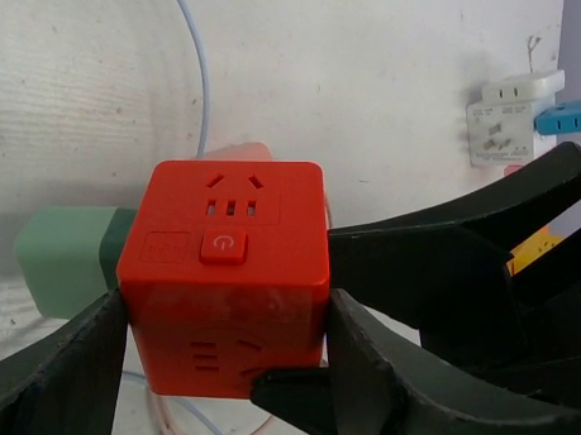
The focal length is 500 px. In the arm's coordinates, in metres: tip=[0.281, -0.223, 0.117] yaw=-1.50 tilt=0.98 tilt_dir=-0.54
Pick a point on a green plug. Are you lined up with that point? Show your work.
Green plug: pixel (68, 247)
Where the gripper would land, going straight down: (229, 297)
Offset right in the image ≈ -0.031 m
Offset up in the image ≈ 0.013 m
Image right, in the arm's axes = (cos(yaw), sin(yaw)) = (cos(-1.50), sin(-1.50)) = (0.071, -0.997)
Image up, in the arm's axes = (-sin(yaw), cos(yaw)) = (0.997, 0.071)
Move = offset right × image right + offset up × image up = -0.031 × (0.071, -0.997) + 0.013 × (0.997, 0.071) = (0.011, 0.032) m
Goal = tip + move = (0.281, -0.223) + (0.011, 0.032) = (0.292, -0.191) m
Distance to move = √(0.011² + 0.032²) = 0.034 m
Lined up (within 0.02 m)? 0.034 ≥ 0.02, so no
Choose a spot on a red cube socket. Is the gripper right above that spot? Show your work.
Red cube socket: pixel (224, 268)
Where the gripper would land, going straight down: (229, 297)
Offset right in the image ≈ -0.010 m
Offset up in the image ≈ 0.012 m
Image right, in the arm's axes = (cos(yaw), sin(yaw)) = (cos(-1.50), sin(-1.50)) = (0.071, -0.997)
Image up, in the arm's axes = (-sin(yaw), cos(yaw)) = (0.997, 0.071)
Move = offset right × image right + offset up × image up = -0.010 × (0.071, -0.997) + 0.012 × (0.997, 0.071) = (0.011, 0.011) m
Goal = tip + move = (0.281, -0.223) + (0.011, 0.011) = (0.292, -0.212) m
Distance to move = √(0.011² + 0.011²) = 0.016 m
Lined up (within 0.02 m)? 0.016 < 0.02, so yes
